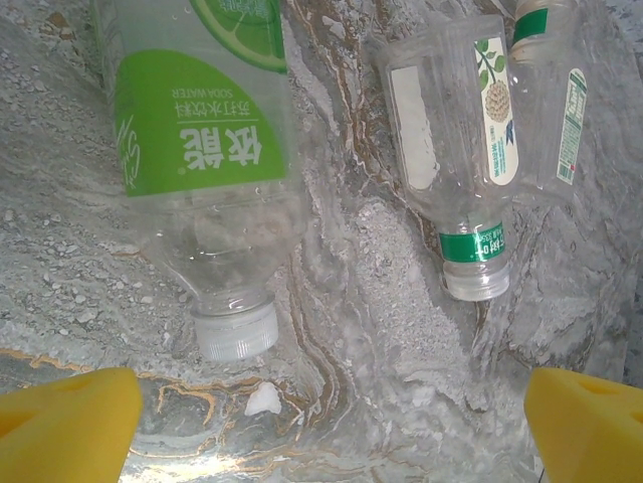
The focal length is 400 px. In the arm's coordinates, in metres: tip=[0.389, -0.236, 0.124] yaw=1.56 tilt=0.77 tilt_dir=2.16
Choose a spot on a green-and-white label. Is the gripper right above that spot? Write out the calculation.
Green-and-white label: at (577, 86)
Spot straight below the gripper: (220, 331)
Gap right in the picture ≈ 0.245 m
Gap up in the picture ≈ 0.134 m
Picture right, in the arm's axes = (cos(yaw), sin(yaw)) = (cos(1.56), sin(1.56)) = (0.011, 1.000)
Picture up, in the arm's axes = (-sin(yaw), cos(yaw)) = (-1.000, 0.011)
Move = gap right × picture right + gap up × picture up = 0.245 × (0.011, 1.000) + 0.134 × (-1.000, 0.011) = (-0.131, 0.246) m
New position = tip + move = (0.389, -0.236) + (-0.131, 0.246) = (0.258, 0.010) m
Distance to move = √((-0.131)² + 0.246²) = 0.279 m
Lined up (within 0.02 m)? 0.279 ≥ 0.02, so no
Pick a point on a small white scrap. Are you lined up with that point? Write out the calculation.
Small white scrap: at (264, 399)
Spot straight below the gripper: (220, 331)
Gap right in the picture ≈ 0.042 m
Gap up in the picture ≈ -0.052 m
Picture right, in the arm's axes = (cos(yaw), sin(yaw)) = (cos(1.56), sin(1.56)) = (0.011, 1.000)
Picture up, in the arm's axes = (-sin(yaw), cos(yaw)) = (-1.000, 0.011)
Move = gap right × picture right + gap up × picture up = 0.042 × (0.011, 1.000) + (-0.052) × (-1.000, 0.011) = (0.052, 0.041) m
New position = tip + move = (0.389, -0.236) + (0.052, 0.041) = (0.441, -0.195) m
Distance to move = √(0.052² + 0.041²) = 0.066 m
Lined up (within 0.02 m)? 0.066 ≥ 0.02, so no
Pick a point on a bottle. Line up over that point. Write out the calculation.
Bottle: at (195, 69)
Spot straight below the gripper: (220, 331)
Gap right in the picture ≈ -0.015 m
Gap up in the picture ≈ 0.086 m
Picture right, in the arm's axes = (cos(yaw), sin(yaw)) = (cos(1.56), sin(1.56)) = (0.011, 1.000)
Picture up, in the arm's axes = (-sin(yaw), cos(yaw)) = (-1.000, 0.011)
Move = gap right × picture right + gap up × picture up = -0.015 × (0.011, 1.000) + 0.086 × (-1.000, 0.011) = (-0.086, -0.014) m
New position = tip + move = (0.389, -0.236) + (-0.086, -0.014) = (0.303, -0.250) m
Distance to move = √((-0.086)² + (-0.014)²) = 0.087 m
Lined up to begin with (within 0.02 m)? 0.087 ≥ 0.02, so no
